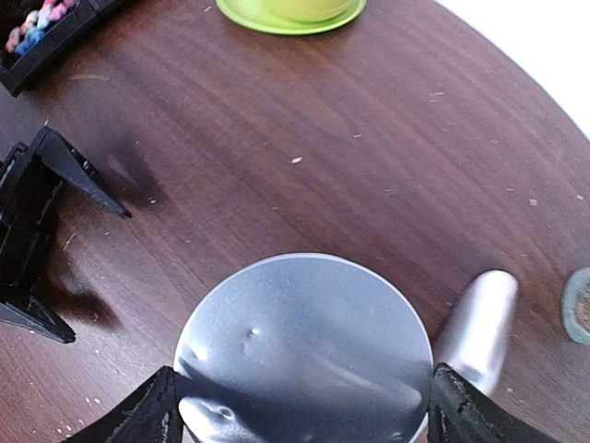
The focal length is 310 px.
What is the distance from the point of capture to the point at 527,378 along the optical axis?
7.97 inches

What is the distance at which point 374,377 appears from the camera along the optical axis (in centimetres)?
8.6

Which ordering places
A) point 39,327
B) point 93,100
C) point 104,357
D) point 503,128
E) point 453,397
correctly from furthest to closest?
1. point 503,128
2. point 93,100
3. point 104,357
4. point 39,327
5. point 453,397

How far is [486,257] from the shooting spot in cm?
22.5

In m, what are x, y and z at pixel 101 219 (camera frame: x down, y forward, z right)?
(0.000, 0.212, -0.155)

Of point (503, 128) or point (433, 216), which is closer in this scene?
point (433, 216)

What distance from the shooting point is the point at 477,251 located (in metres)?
0.23

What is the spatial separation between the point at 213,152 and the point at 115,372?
185 mm

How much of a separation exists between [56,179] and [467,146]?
345 mm

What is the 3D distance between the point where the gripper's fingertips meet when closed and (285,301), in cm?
3.0

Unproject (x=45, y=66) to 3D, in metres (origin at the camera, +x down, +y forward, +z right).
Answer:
(-0.157, 0.221, -0.262)

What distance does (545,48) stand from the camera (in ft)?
0.84

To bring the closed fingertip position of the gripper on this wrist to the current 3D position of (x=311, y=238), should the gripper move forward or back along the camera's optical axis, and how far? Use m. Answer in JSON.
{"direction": "forward", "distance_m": 0.127}

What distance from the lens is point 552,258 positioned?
230 mm

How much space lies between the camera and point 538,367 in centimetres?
20.5

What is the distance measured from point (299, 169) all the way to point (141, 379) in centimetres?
19.7

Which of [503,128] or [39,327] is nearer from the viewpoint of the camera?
[39,327]

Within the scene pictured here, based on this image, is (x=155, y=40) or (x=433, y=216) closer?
(x=433, y=216)

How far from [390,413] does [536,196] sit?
271mm

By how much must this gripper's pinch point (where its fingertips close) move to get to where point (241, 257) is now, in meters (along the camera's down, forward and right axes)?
(-0.028, 0.121, -0.042)

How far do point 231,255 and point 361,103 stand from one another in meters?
0.16

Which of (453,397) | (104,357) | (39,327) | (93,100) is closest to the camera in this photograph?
(453,397)

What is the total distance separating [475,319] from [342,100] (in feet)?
0.67

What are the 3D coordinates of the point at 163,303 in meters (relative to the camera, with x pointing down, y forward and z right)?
(0.059, 0.202, -0.096)

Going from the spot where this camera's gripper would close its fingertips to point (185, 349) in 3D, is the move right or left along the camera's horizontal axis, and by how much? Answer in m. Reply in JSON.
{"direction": "left", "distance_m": 0.037}

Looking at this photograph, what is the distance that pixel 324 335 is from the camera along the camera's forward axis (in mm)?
90

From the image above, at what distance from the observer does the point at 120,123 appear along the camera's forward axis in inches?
9.09
